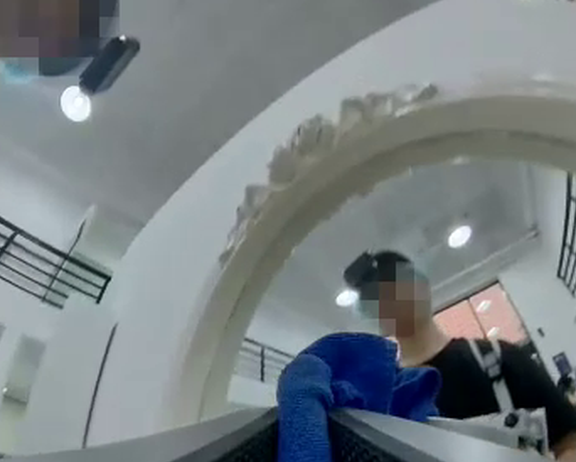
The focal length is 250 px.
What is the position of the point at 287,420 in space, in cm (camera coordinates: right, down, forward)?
(-0.1, 7.0, 7.8)

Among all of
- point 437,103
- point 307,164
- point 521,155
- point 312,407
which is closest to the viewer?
point 312,407

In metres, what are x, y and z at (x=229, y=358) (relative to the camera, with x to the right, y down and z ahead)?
(-0.075, 0.157, 0.290)

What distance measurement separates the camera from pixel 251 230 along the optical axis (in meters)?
0.317

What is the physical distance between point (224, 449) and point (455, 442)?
0.070m

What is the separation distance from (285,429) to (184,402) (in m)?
0.231

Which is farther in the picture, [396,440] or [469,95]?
[469,95]

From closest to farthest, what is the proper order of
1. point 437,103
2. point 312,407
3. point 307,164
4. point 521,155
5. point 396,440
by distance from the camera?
point 396,440
point 312,407
point 521,155
point 437,103
point 307,164

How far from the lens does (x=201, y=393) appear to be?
0.251 meters

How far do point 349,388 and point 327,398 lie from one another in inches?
0.51

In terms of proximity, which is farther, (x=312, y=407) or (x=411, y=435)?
(x=312, y=407)

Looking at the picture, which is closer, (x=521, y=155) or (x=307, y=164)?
(x=521, y=155)

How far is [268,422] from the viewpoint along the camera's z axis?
0.077 metres

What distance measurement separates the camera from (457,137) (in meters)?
0.202

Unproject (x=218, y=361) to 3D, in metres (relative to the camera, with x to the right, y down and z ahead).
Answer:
(-0.088, 0.156, 0.279)

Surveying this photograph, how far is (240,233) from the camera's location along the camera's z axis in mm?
323

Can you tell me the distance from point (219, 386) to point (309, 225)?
0.759 feet

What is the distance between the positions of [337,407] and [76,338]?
1.256m

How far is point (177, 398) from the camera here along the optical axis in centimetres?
23.5

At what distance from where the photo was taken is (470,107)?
0.578 ft

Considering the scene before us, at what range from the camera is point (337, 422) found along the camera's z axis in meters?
0.075

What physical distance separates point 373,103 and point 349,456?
29.0cm

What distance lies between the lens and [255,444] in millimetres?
66
